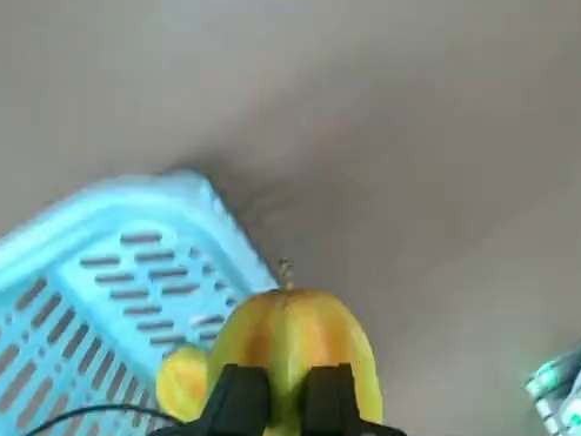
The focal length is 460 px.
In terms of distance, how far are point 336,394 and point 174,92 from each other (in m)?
0.337

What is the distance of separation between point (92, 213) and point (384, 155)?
0.275 m

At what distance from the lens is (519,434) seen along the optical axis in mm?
583

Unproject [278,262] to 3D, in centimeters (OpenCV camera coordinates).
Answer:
(-1.2, 4.6, 46.2)

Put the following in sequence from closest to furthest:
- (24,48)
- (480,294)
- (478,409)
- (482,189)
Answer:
(24,48) → (482,189) → (480,294) → (478,409)

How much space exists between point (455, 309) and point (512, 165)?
0.559ft

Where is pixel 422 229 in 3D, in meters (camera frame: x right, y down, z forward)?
(0.136, 0.012, 0.462)

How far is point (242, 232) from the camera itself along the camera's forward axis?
0.445 meters

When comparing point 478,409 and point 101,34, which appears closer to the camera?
point 101,34

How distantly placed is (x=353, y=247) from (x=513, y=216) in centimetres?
17.3

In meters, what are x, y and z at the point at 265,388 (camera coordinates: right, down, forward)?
(-0.007, 0.048, 0.125)

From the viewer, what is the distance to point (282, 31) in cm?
38.7

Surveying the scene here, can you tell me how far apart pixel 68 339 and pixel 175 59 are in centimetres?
26.4

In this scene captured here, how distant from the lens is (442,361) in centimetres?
52.6

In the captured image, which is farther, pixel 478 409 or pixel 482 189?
pixel 478 409

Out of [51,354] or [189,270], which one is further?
[189,270]

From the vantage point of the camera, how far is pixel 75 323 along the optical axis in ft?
1.414

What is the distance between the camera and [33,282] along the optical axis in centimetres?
41.0

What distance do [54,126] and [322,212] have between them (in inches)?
9.73

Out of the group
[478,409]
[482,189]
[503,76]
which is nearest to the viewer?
[503,76]

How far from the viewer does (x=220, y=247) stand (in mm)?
256

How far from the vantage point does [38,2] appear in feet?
1.209

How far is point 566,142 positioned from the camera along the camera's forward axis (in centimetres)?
44.1
